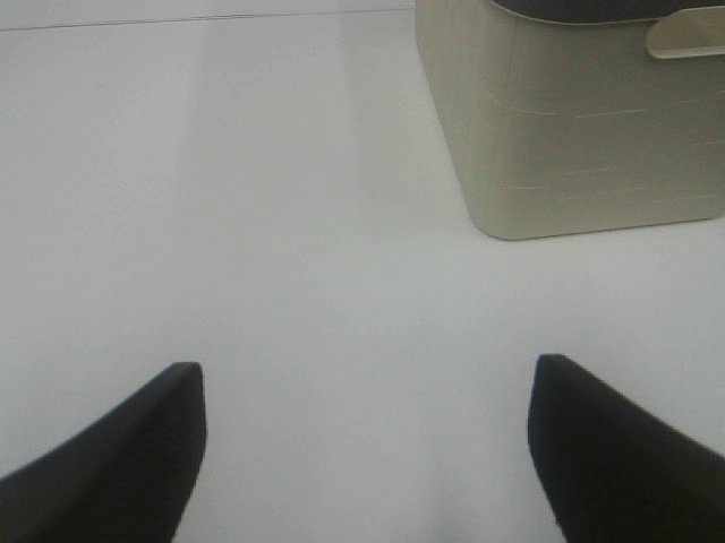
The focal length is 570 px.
Looking at the gripper, is the beige bin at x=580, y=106 off to its left or its right? right
Does the TCP fall short of the beige bin after 50 cm along its heading? no
Check the wrist cam and decide if the hand goes up or down to aim at the beige bin. up
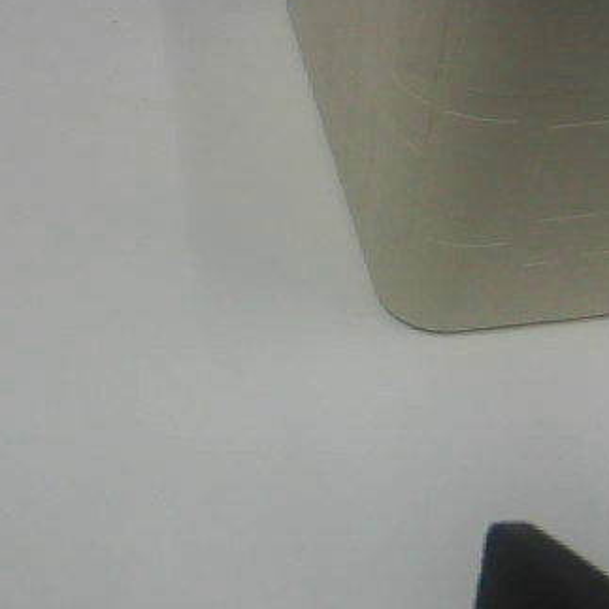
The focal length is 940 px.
Looking at the gripper, is the beige bin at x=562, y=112 off to its left or its right? right
Does the TCP fall short of the beige bin after 20 cm along its heading? yes
Check the wrist cam and decide if the hand goes up or down to aim at the beige bin. up
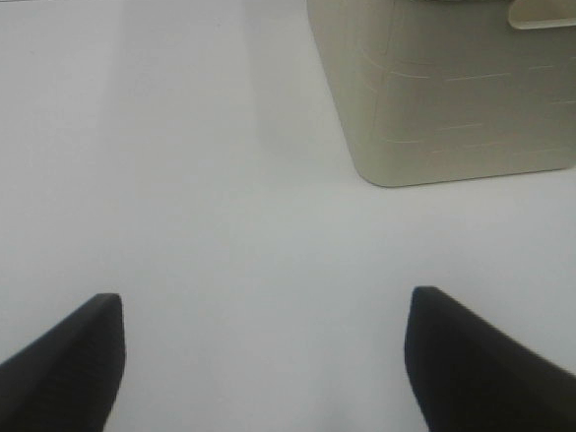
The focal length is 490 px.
Looking at the gripper, is the beige bin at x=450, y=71 off to its left or its right? right
Does the TCP fall short of the beige bin after 50 cm along its heading? no
Check the wrist cam and decide if the hand goes up or down to aim at the beige bin. up
